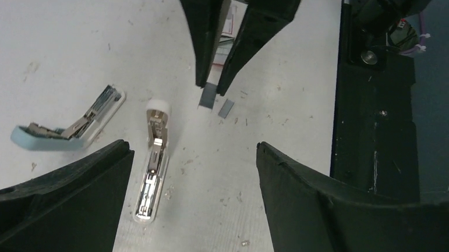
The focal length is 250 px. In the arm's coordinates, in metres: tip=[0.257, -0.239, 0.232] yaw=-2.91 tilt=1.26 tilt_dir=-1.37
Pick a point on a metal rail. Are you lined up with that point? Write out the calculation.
Metal rail: pixel (153, 166)
Going straight down, the gripper lands at: (184, 186)
Gap right in the image ≈ -0.044 m
Gap up in the image ≈ 0.024 m
Image right, in the arm's axes = (cos(yaw), sin(yaw)) = (cos(-2.91), sin(-2.91)) = (-0.973, -0.230)
Image up, in the arm's axes = (-sin(yaw), cos(yaw)) = (0.230, -0.973)
Move = gap right × image right + gap up × image up = -0.044 × (-0.973, -0.230) + 0.024 × (0.230, -0.973) = (0.048, -0.013) m
Target = tip + move = (0.257, -0.239) + (0.048, -0.013) = (0.305, -0.252) m
Distance to move = √(0.048² + (-0.013)²) = 0.050 m
Lined up (within 0.02 m)? 0.050 ≥ 0.02, so no
